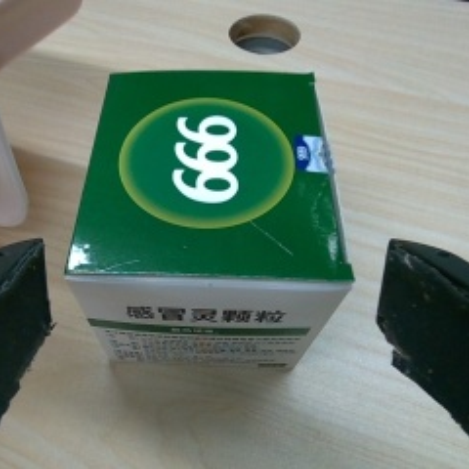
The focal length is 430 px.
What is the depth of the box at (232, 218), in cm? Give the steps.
True size ≈ 7.4 cm
Edge pixels: (79, 213), (339, 223)
Size in the image = sqrt((339 - 79)^2 + (223 - 213)^2) = 260 px
Distance from the camera = focal length * true size / size in the image = 430 * 7.4 / 260 = 12.2 cm
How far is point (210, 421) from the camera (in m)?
0.16
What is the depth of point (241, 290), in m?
0.11
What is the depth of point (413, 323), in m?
0.08
